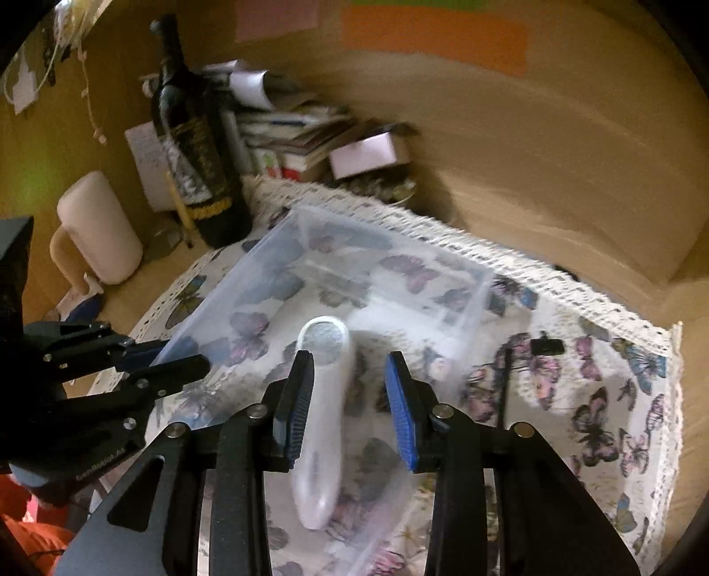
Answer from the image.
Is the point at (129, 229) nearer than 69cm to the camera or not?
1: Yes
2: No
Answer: 1
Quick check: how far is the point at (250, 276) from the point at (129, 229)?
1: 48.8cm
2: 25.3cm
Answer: 2
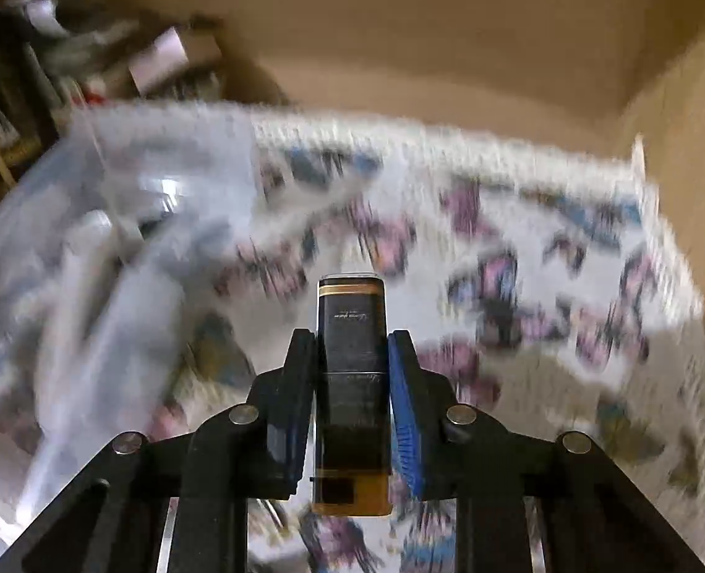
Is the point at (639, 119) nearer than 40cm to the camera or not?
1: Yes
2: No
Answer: 1
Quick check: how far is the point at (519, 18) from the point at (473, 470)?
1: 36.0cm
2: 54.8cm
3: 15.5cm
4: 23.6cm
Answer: 1
